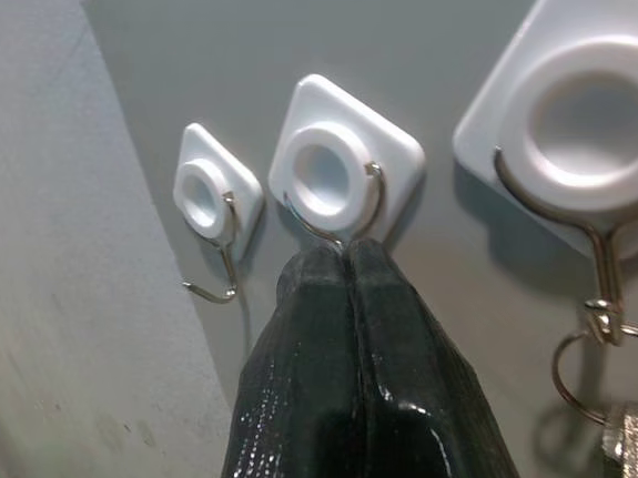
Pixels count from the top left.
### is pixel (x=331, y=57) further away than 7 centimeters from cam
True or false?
true

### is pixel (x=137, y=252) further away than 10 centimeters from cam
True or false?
true

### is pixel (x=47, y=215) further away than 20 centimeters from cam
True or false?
true

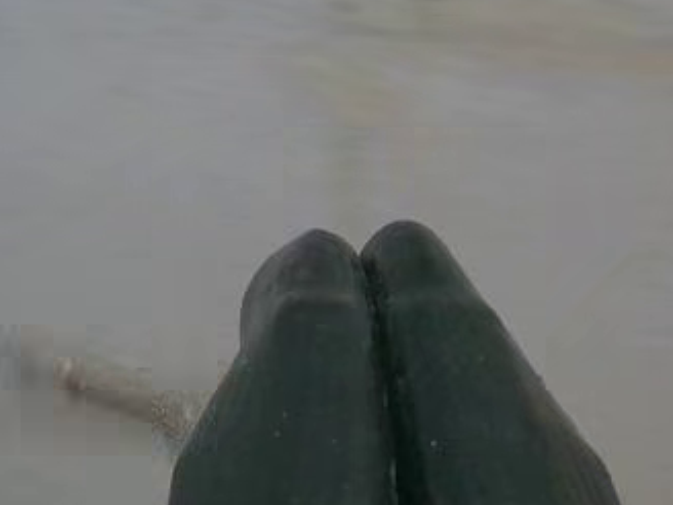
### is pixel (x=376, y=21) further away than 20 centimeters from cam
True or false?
true

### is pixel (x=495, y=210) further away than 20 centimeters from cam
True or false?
true

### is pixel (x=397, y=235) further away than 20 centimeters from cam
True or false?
false

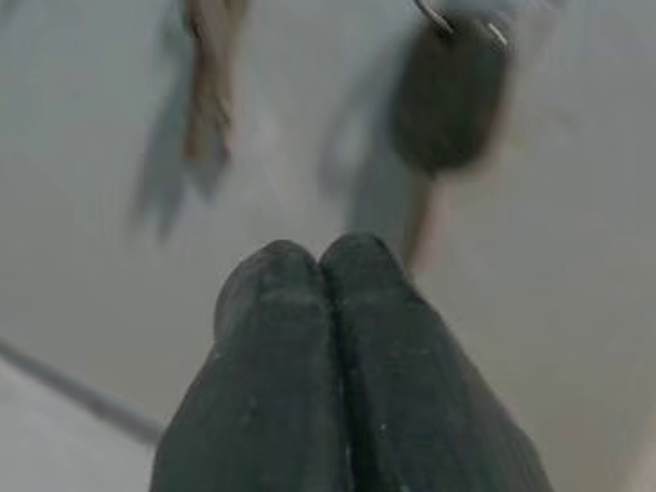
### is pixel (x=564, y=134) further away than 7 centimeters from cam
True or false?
true

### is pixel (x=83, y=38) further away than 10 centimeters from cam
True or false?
true

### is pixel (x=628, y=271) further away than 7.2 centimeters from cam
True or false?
true

